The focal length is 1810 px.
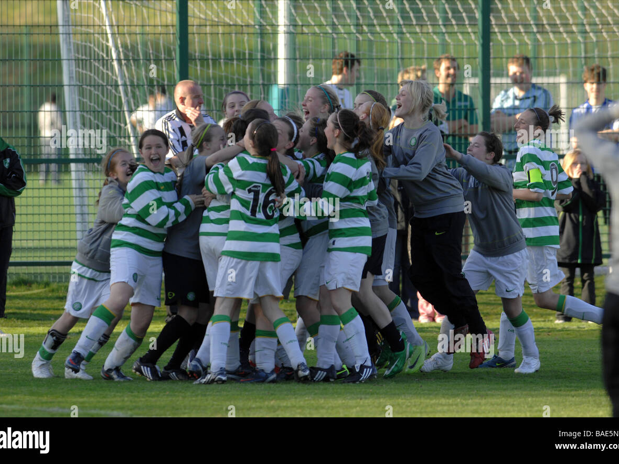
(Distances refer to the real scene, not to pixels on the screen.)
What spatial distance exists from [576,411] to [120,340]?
3393mm

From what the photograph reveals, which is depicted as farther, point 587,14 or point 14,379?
point 587,14

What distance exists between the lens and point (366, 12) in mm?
20828

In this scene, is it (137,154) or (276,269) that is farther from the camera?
(137,154)

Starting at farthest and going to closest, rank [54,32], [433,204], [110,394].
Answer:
[54,32] → [433,204] → [110,394]

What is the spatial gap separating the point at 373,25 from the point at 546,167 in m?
7.26

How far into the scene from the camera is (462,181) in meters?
13.7

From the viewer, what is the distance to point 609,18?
20.8m

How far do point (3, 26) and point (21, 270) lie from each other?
3404 mm

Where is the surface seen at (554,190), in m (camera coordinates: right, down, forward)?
(1.85, -0.31, 13.63)

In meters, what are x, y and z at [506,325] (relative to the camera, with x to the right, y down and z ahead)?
(1.49, 0.71, 13.69)

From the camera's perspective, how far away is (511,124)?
1959 cm

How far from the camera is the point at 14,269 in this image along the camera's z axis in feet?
68.5

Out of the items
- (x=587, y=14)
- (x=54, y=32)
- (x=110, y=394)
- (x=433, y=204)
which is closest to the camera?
(x=110, y=394)

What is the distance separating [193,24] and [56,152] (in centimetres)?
201

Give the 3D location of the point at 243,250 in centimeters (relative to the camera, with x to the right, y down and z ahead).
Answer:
(-40, 11, 1095)

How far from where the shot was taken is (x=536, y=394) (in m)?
10.8

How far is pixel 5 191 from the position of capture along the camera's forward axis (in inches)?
637

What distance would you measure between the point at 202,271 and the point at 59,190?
8.36 m

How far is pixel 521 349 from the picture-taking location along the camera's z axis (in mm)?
15092

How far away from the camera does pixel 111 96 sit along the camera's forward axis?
19.2m

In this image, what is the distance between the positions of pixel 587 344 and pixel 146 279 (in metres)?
5.41
